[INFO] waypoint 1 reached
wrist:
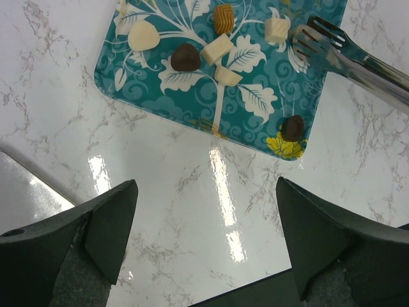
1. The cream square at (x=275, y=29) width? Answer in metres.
0.029
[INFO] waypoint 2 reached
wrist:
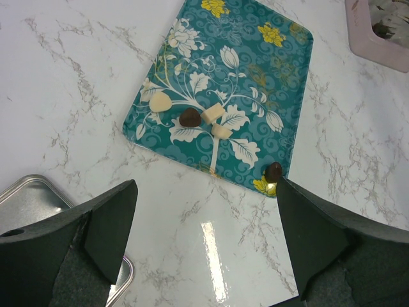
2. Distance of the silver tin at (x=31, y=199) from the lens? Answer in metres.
0.304
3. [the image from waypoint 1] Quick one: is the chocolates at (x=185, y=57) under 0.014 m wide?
nope
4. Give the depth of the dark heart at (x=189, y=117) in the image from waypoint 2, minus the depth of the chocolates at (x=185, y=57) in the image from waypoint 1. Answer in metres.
0.099
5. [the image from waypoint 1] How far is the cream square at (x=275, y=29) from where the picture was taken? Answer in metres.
0.308
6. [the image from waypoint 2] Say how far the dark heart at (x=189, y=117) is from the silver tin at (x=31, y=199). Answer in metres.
0.229
